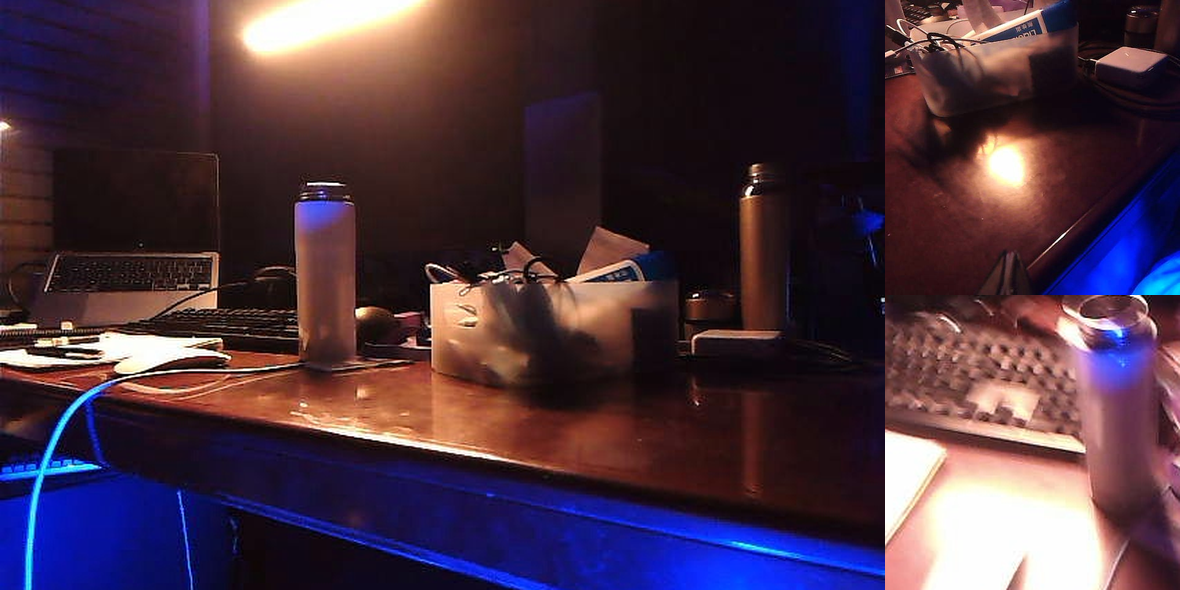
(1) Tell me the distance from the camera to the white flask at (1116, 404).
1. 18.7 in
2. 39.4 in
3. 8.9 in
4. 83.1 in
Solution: 1
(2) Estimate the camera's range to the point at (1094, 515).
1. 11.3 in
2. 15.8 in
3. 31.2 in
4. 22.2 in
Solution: 4
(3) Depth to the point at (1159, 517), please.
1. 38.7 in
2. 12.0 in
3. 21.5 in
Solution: 3
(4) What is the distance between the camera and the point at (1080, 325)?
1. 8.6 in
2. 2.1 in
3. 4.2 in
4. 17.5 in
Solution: 4
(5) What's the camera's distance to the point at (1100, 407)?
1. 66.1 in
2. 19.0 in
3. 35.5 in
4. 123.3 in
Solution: 2
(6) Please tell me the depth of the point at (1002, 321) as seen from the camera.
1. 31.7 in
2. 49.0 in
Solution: 1
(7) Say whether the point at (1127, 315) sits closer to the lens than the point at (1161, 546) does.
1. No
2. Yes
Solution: 2
